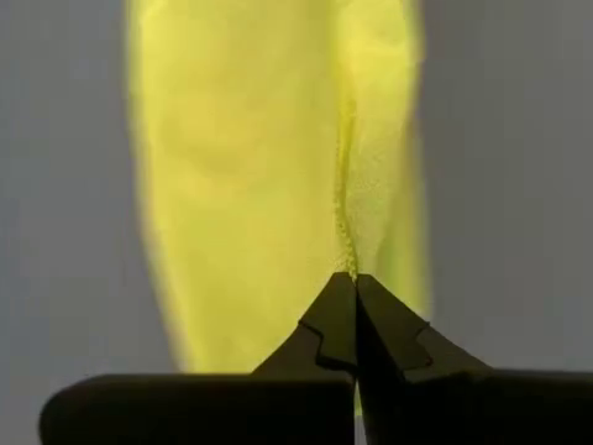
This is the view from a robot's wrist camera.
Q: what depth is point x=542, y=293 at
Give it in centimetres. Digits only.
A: 17.9
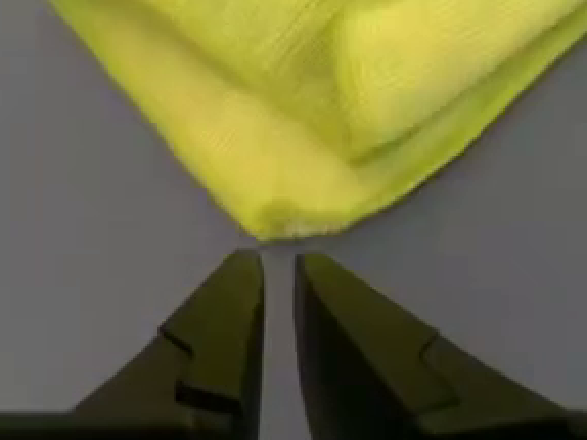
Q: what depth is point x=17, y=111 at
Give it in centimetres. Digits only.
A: 20.4
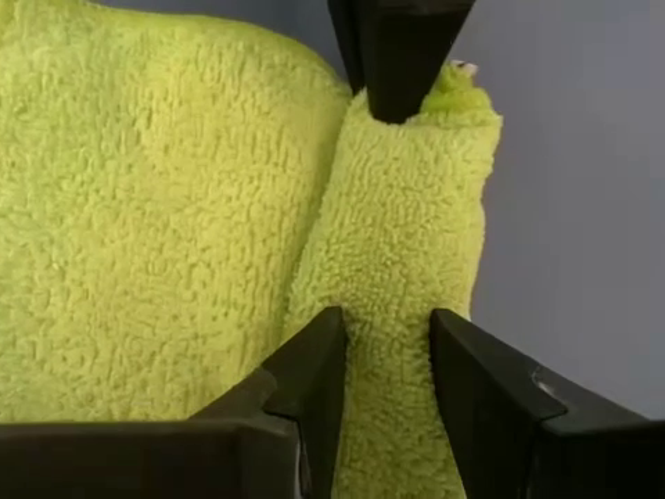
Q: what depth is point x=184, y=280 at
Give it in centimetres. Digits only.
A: 11.0
